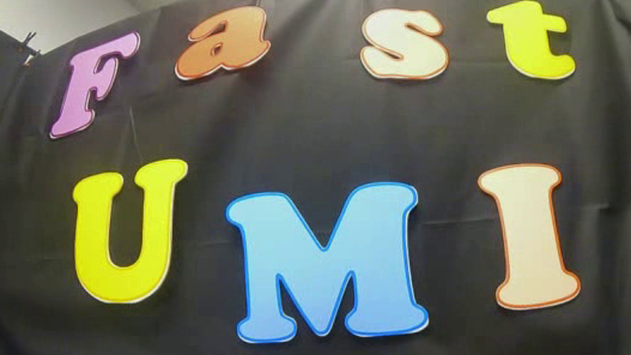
Seen from the camera, the spot at (587,343) lies at a depth of 49.2 centimetres.
Seen from the camera, the spot at (157,194) lies at a depth of 71.8 centimetres.
The z-distance from the camera to the spot at (309,121) is 73.1 centimetres.
The spot at (309,121) and the spot at (419,76) sit about 24.0 centimetres from each other.
The spot at (321,66) is at a depth of 76.4 centimetres.
From the lens, the spot at (478,47) is about 74.0 centimetres away.
